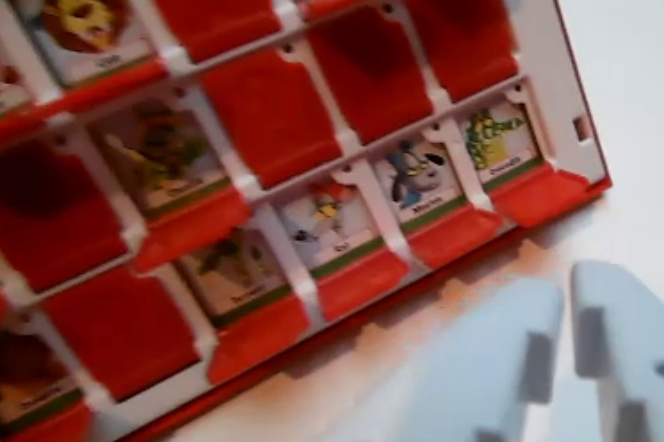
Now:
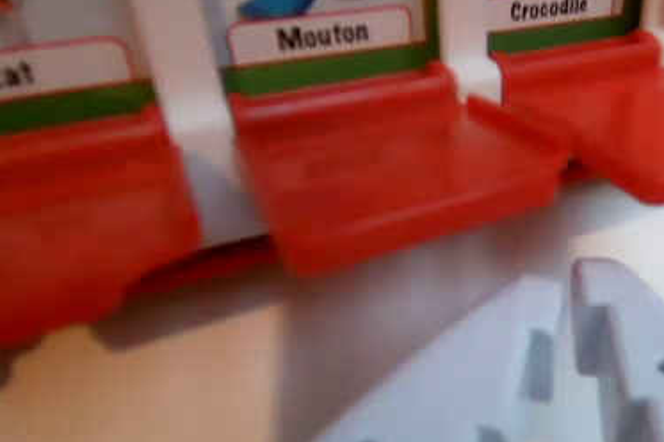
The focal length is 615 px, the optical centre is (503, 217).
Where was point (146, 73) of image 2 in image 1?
[379, 235]
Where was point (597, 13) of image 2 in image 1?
[526, 159]
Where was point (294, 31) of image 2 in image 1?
[417, 206]
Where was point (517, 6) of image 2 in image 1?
[492, 170]
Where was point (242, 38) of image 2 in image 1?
[402, 215]
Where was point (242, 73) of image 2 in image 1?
[406, 226]
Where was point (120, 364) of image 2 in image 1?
[391, 334]
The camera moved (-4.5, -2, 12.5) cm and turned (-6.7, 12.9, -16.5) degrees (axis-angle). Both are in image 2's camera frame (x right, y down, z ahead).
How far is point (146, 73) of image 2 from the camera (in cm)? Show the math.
Match in image 1: (379, 235)
Lens distortion: small
Without the rotation = (379, 235) rotated by (6.7, -12.9, 16.5) degrees = (237, 102)
Shift in x = 237 − 146 = 91 px
Pixels from centre = 237 − 503 = -266 px
Depth = (focal length × move right − pixels from centre × move ahead) ÷ shift = (615 × (-4.5) − (-266) × 12.5) ÷ 91 = (-2767.5 − (-3325)) ÷ 91 = 557.5 ÷ 91 = 6.1 cm
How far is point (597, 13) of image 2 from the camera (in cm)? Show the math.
Match in image 1: (526, 159)
Lens distortion: small
Without the rotation = (526, 159) rotated by (6.7, -12.9, 16.5) degrees = (414, 74)
Shift in x = 414 − 597 = -183 px
Pixels from centre = 414 − 503 = -89 px
Depth = (focal length × move right − pixels from centre × move ahead) ÷ shift = (615 × (-4.5) − (-89) × 12.5) ÷ (-183) = (-2767.5 − (-1112.5)) ÷ (-183) = -1655 ÷ (-183) = 9.0 cm
